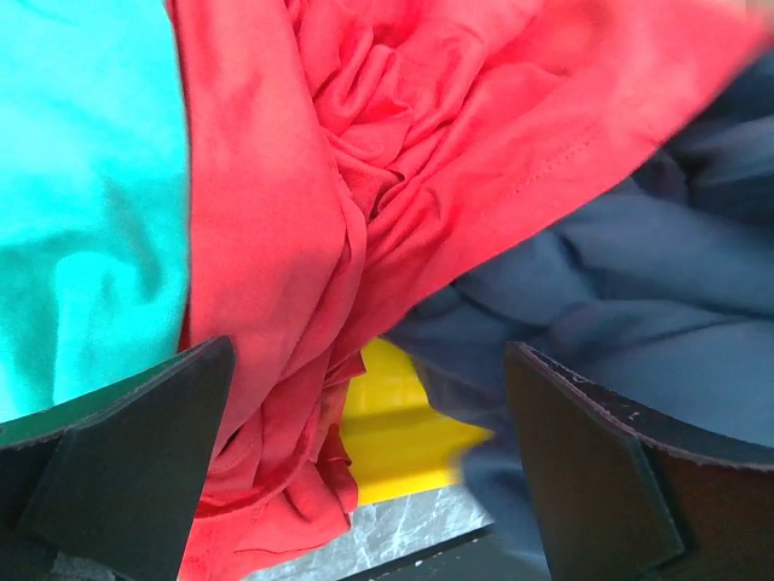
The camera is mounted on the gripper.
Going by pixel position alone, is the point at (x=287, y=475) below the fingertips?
Yes.
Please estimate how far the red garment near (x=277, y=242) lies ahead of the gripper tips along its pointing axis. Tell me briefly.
1.0 in or so.
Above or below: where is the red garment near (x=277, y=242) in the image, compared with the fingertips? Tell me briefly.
The red garment near (x=277, y=242) appears above the fingertips in the image.
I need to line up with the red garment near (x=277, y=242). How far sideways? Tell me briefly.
Probably 1.1 in left.
